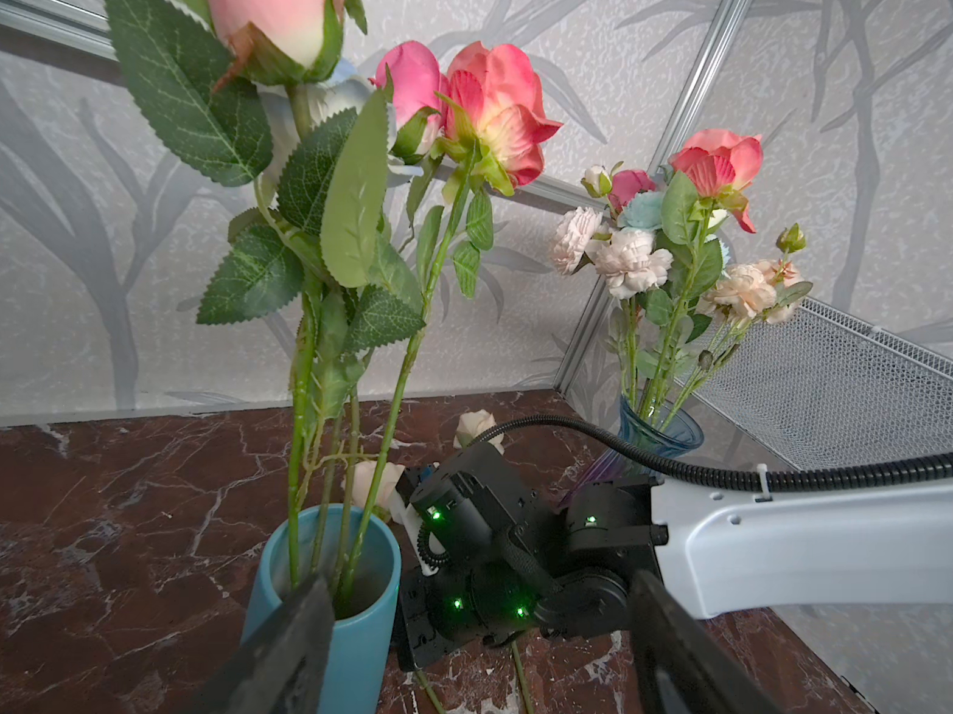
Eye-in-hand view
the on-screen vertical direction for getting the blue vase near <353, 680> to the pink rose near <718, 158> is up
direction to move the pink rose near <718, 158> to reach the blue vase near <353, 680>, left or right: left
